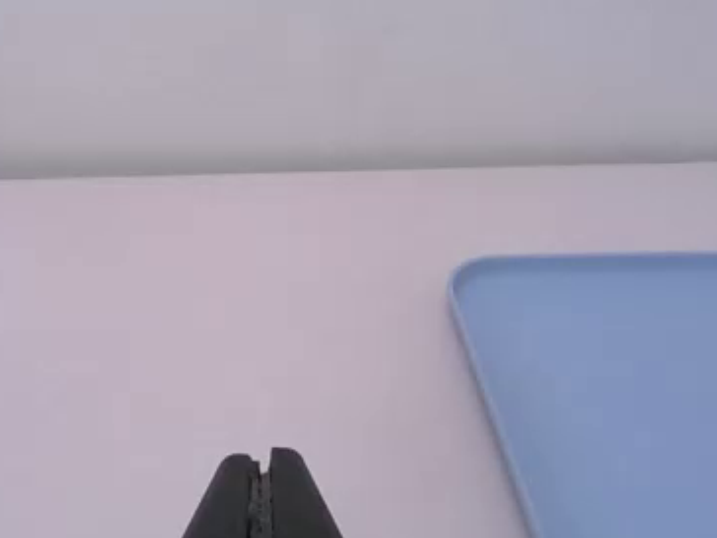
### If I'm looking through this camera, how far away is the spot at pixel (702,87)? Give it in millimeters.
604 mm

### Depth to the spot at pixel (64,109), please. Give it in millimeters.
544 mm

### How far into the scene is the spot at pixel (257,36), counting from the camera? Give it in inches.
21.0 in

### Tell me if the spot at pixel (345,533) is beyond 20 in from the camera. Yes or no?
no

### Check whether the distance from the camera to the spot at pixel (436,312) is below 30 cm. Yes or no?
no

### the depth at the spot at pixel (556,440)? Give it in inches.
14.5 in

